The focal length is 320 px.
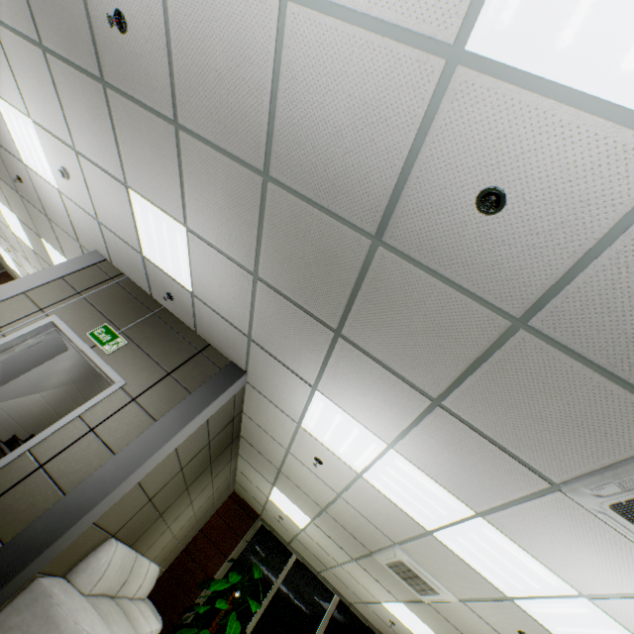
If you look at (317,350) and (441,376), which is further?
(317,350)

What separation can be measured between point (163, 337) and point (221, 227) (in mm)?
2261

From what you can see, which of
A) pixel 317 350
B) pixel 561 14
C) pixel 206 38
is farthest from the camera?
pixel 317 350

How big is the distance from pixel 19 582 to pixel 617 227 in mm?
4949

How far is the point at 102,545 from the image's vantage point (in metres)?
3.73

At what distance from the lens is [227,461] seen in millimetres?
6414

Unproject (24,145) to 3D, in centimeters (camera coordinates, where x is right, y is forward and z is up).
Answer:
(-440, 477, 259)

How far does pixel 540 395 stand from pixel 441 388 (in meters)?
0.65

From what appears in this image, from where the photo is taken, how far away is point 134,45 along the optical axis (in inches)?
97.6

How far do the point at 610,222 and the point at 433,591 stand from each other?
17.3 ft

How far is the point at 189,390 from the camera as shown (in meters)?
4.08

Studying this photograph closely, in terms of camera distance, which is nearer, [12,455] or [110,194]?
[12,455]

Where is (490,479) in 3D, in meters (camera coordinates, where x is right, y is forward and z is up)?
(1.48, 2.70, -1.39)

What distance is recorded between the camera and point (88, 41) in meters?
2.76

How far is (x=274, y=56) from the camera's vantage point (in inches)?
74.7

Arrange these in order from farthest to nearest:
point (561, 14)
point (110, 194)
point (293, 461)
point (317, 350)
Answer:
point (293, 461), point (110, 194), point (317, 350), point (561, 14)

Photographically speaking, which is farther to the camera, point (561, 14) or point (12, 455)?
point (12, 455)

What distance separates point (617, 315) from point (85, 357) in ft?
17.2

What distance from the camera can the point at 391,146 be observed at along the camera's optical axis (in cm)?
177

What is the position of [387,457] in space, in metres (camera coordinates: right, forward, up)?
(0.77, 3.45, -1.52)

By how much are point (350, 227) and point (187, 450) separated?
377 cm

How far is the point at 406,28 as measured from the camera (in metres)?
1.47

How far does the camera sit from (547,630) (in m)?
3.42
